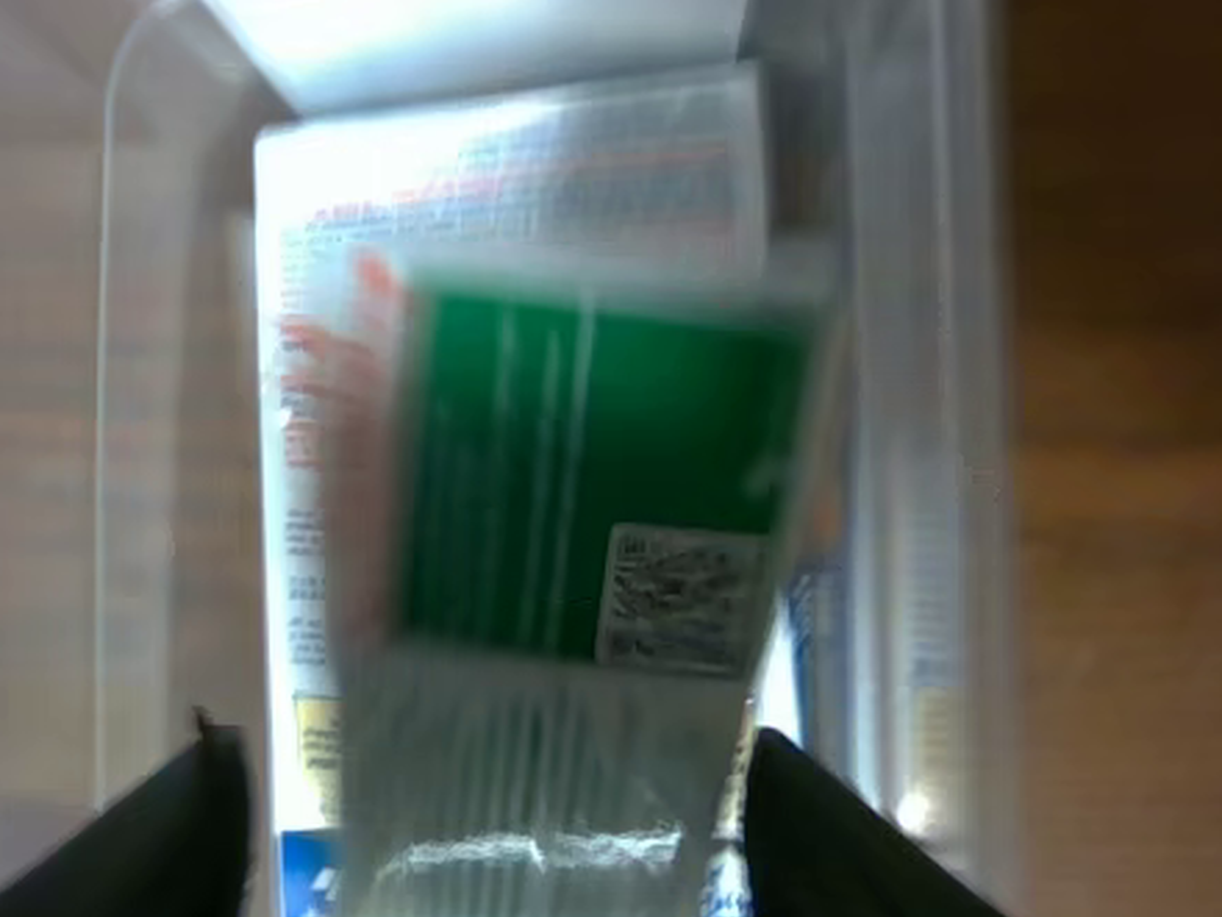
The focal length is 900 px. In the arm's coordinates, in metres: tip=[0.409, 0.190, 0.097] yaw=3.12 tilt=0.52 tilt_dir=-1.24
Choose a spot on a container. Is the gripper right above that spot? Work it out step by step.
Container: at (104, 81)
Going straight down, the gripper lands at: (589, 658)
Gap right in the picture: about -0.121 m
Gap up in the picture: about 0.140 m
Picture right, in the arm's axes = (cos(yaw), sin(yaw)) = (cos(3.12), sin(3.12)) = (-1.000, 0.022)
Picture up, in the arm's axes = (-sin(yaw), cos(yaw)) = (-0.022, -1.000)
Move = gap right * picture right + gap up * picture up = -0.121 * (-1.000, 0.022) + 0.140 * (-0.022, -1.000) = (0.118, -0.143) m
New position = tip + move = (0.409, 0.190) + (0.118, -0.143) = (0.527, 0.047) m
Length of the move = sqrt(0.118^2 + (-0.143)^2) = 0.185 m
Lined up (within 0.02 m)? 0.185 >= 0.02, so no
